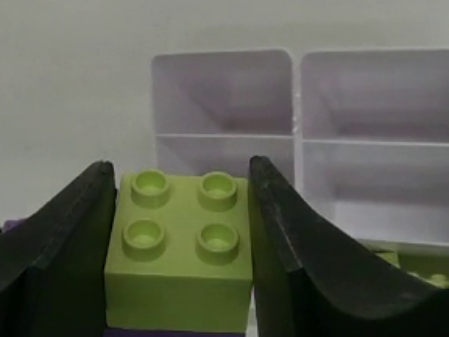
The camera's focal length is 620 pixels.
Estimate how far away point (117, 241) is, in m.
0.130
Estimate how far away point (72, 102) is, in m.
0.572
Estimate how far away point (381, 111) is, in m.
0.426
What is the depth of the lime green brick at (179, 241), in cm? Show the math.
Physical size ≈ 3.3 cm
Endpoints: (177, 329), (181, 176)
Size in the image = √((181 − 177)² + (329 − 176)²) = 153 px
Depth = focal length × physical size / size in the image = 620 × 3.3 / 153 = 13.4 cm
